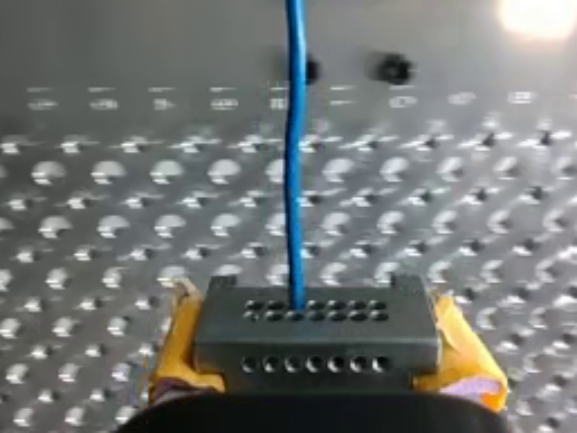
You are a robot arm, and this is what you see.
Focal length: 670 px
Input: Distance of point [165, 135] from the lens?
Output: 23.1 cm.
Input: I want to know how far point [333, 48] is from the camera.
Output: 22.1 cm.
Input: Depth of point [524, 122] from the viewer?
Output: 23.1 cm.
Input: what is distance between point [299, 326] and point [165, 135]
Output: 13.3 cm.
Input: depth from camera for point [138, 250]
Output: 24.6 cm.
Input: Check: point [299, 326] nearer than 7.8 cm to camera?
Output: No.
